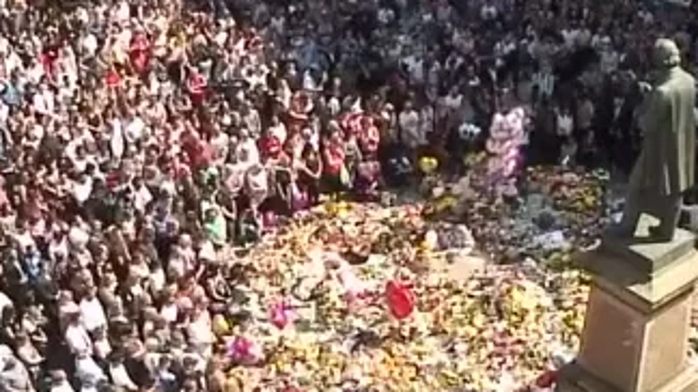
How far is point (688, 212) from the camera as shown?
62.4 feet

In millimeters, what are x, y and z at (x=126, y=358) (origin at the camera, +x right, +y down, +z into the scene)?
(-2778, 2033, 15696)

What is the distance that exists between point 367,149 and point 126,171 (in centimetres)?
413

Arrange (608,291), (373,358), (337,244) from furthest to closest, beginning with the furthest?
(337,244), (373,358), (608,291)

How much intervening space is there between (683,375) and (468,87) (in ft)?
29.3

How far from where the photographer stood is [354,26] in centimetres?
2572

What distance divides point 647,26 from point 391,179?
22.8 ft

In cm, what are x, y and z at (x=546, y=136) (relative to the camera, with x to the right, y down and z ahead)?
(346, -104, 2198)

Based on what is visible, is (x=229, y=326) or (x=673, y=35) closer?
(x=229, y=326)

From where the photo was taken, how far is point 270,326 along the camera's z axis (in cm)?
1777

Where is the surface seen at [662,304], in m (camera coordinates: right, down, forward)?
(3.42, 1.18, 13.49)

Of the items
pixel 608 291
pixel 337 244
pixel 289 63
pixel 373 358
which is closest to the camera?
pixel 608 291

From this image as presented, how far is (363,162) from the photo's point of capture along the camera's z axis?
832 inches

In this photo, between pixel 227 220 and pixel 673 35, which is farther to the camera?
pixel 673 35

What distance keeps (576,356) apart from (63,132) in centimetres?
984

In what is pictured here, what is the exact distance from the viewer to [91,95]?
22.6 meters

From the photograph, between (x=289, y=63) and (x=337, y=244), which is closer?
(x=337, y=244)

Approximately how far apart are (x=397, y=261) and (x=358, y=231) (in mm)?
1109

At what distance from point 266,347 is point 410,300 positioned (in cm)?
215

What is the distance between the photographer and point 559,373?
49.4ft

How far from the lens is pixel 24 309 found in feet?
57.2

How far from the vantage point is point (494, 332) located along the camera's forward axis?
55.5ft

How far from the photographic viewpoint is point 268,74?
75.7ft
